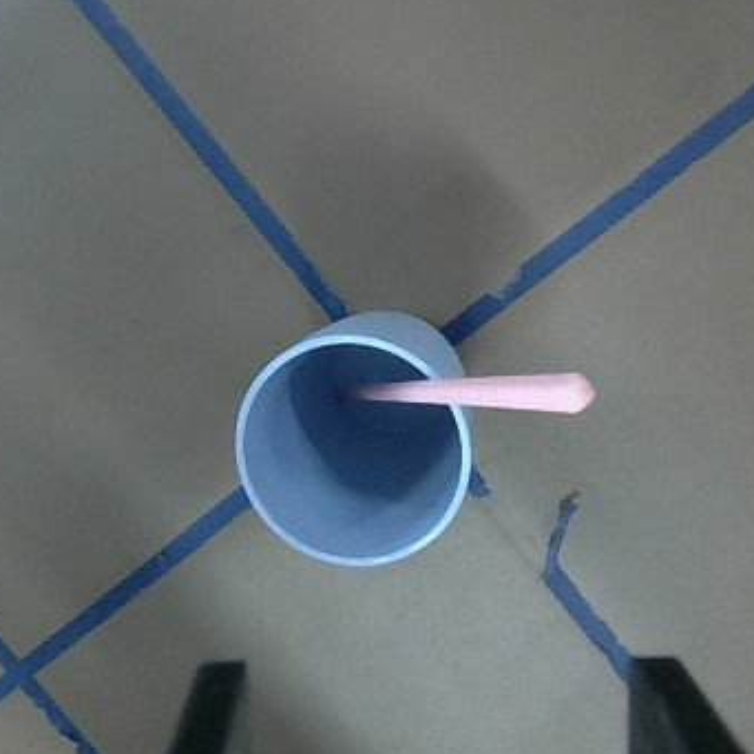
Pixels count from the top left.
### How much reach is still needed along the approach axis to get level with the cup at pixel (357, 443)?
~10.4 in

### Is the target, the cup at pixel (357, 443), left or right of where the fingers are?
left

